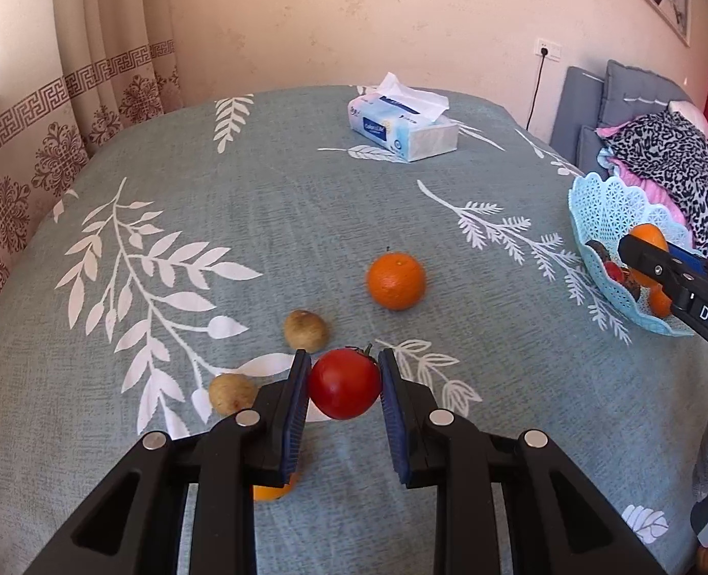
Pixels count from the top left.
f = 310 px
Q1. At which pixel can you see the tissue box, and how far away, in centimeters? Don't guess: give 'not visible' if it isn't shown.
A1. (x=402, y=126), 32.1 centimetres

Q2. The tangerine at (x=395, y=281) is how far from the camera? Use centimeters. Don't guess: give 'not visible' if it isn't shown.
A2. 20.0

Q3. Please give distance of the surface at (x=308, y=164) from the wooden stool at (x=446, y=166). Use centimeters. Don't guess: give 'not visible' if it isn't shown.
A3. not visible

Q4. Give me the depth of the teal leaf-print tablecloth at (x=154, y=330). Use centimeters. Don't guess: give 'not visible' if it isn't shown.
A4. 19.4

